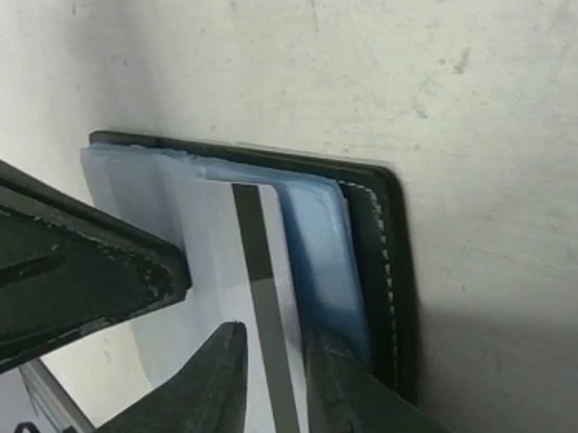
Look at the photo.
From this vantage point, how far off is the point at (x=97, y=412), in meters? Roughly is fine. 0.47
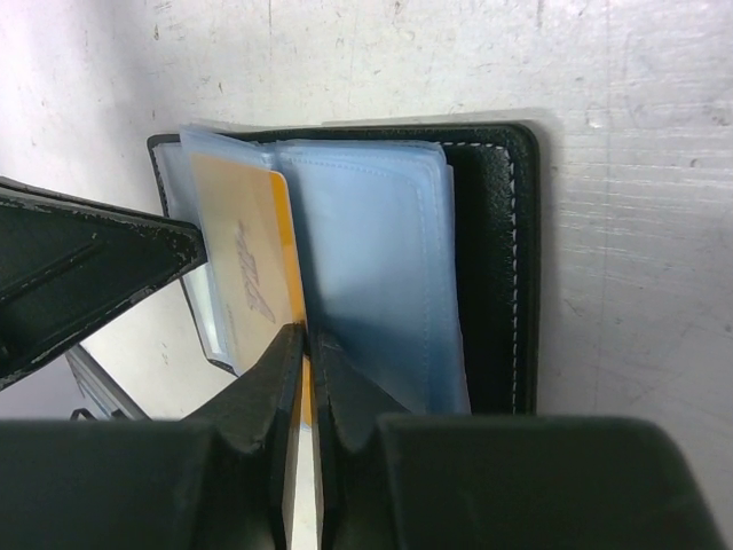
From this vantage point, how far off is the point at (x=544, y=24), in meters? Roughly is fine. 0.08
